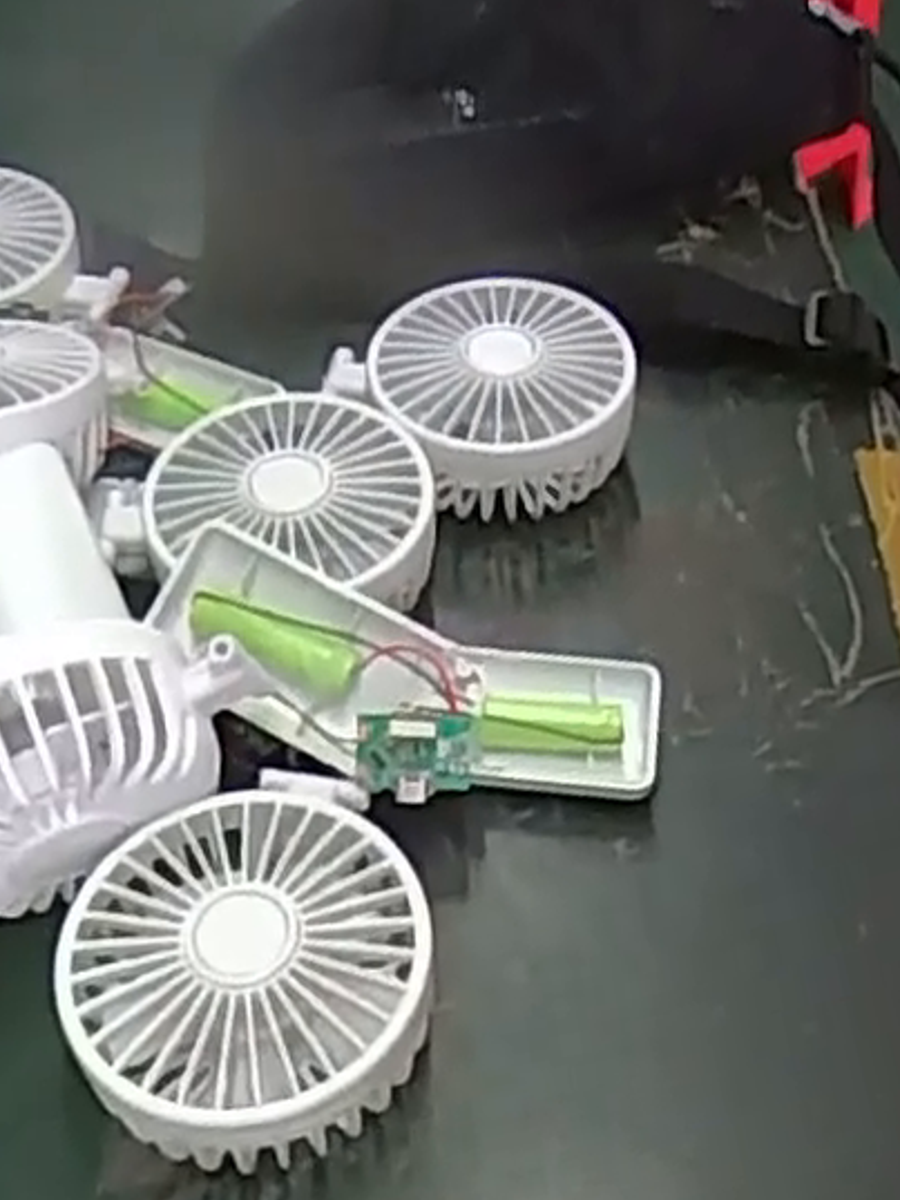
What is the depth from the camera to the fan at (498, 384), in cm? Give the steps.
Edge pixels: (322, 386), (637, 386)
True span parallel to the image plane ≈ 10.6 cm
Span in pixels = 637 - 322 = 315 px
Focal length ≈ 1560 px
Distance from the camera = focal length * true span / span in pixels = 1560 * 10.6 / 315 = 52.5 cm
